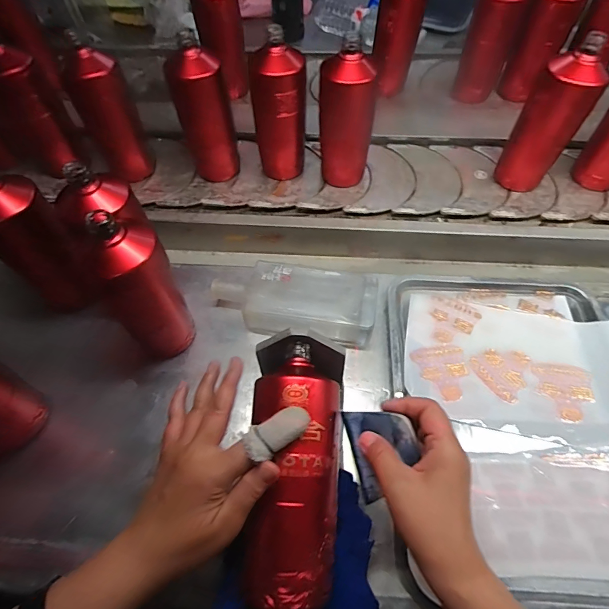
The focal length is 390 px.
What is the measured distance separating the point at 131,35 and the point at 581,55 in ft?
3.77

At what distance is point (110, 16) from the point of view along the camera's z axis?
3.610 feet

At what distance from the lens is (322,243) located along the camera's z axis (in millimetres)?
630

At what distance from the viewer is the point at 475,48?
0.71m

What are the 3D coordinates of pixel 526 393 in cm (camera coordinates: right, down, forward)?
(27.2, 10.9, 47.4)

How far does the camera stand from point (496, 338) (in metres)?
0.51

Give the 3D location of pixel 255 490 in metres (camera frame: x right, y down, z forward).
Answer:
(-0.038, 0.145, 0.301)

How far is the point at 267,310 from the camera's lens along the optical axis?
0.49 metres

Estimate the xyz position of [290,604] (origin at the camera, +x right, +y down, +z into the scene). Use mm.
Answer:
(-10, 223, 288)

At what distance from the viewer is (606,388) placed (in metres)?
0.46

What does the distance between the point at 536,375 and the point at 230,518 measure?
1.319ft

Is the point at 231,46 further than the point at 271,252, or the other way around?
the point at 231,46

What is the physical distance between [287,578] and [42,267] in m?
0.50

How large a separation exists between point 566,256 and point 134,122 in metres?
0.73

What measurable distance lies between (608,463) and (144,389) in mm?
542

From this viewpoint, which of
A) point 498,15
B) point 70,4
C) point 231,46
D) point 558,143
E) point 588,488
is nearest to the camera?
point 588,488

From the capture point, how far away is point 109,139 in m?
0.64

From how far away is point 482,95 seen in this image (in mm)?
755

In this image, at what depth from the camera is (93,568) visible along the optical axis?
29.1 cm

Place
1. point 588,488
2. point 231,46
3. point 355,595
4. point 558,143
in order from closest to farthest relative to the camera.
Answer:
1. point 355,595
2. point 588,488
3. point 558,143
4. point 231,46

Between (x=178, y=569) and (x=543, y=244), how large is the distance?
62.4 cm

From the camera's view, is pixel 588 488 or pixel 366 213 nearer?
pixel 588 488

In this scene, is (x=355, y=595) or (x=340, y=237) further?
(x=340, y=237)
